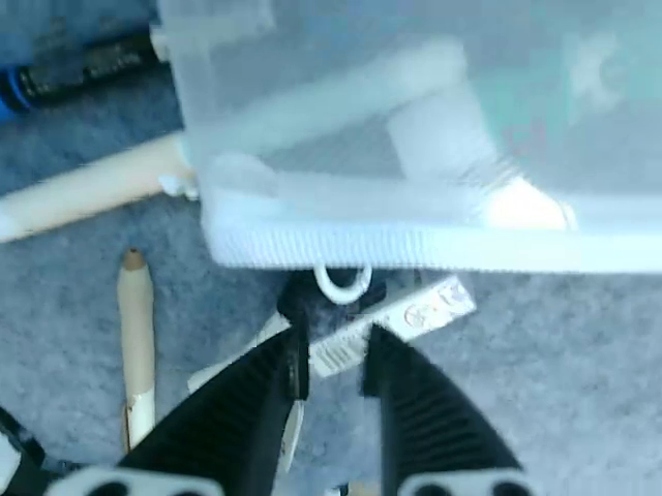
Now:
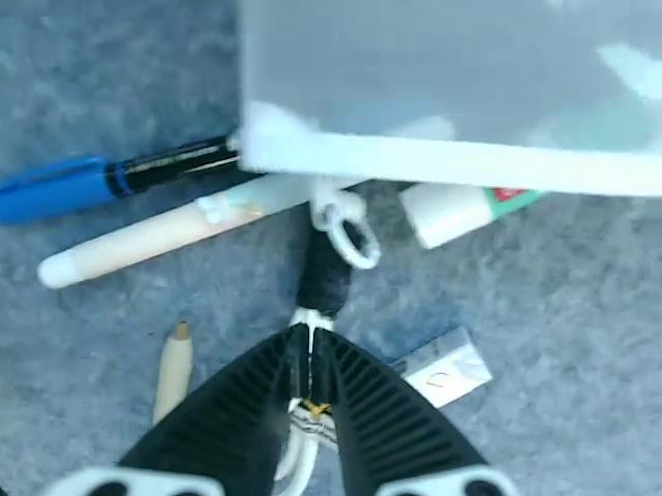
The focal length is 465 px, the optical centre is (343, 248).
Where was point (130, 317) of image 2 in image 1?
[76, 243]
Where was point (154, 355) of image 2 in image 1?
[112, 280]
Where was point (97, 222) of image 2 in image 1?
[10, 140]
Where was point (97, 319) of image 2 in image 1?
[40, 246]
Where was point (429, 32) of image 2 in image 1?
out of view
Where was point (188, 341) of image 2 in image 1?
[144, 269]
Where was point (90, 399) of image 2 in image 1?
[54, 321]
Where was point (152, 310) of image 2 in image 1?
[98, 236]
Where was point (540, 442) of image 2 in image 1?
[522, 354]
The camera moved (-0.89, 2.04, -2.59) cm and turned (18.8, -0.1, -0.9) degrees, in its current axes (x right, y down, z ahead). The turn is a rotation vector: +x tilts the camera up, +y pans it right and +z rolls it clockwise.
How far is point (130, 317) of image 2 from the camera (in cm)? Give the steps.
Same point in image 1: (76, 243)
Lens distortion: small
Corrected for the turn = (76, 243) rotated by (-18.8, 0.1, 0.9) degrees = (62, 396)
Disparity in y = 396 - 317 = 79 px
Pixels from centre = 396 - 248 = 148 px
Depth = (focal length × move down - pixels from centre × move ahead) / disparity = (465 × 2.04 - 148 × (-2.59)) / 79 = (948.6 - (-383.32)) / 79 = 1331.92 / 79 = 16.9 cm
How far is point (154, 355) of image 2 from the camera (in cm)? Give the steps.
Same point in image 1: (112, 280)
Lens distortion: small
Corrected for the turn = (112, 280) rotated by (-18.8, 0.1, 0.9) degrees = (93, 439)
Disparity in y = 439 - 355 = 84 px
Pixels from centre = 439 - 248 = 191 px
Depth = (focal length × move down - pixels from centre × move ahead) / disparity = (465 × 2.04 - 191 × (-2.59)) / 84 = (948.6 - (-494.69)) / 84 = 1443.29 / 84 = 17.2 cm
